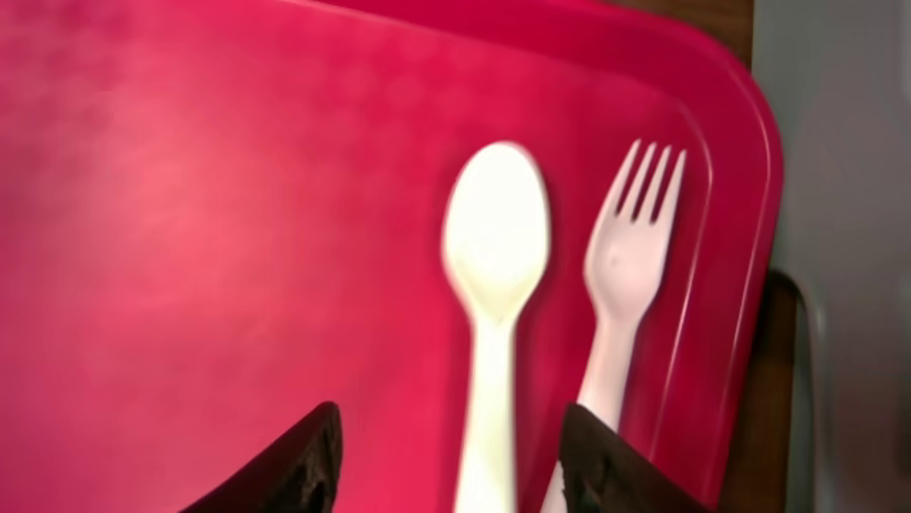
Question: Along the approach direction, how far must the gripper still advance to reach the white spoon located at (496, 271)?
Answer: About 6.0 cm.

Question: sideways offset the white fork located at (625, 271) vs gripper
Answer: I'd say 5.6 cm to the right.

Question: gripper has to go right for the white spoon located at (496, 271)? Answer yes or no.
Answer: Yes

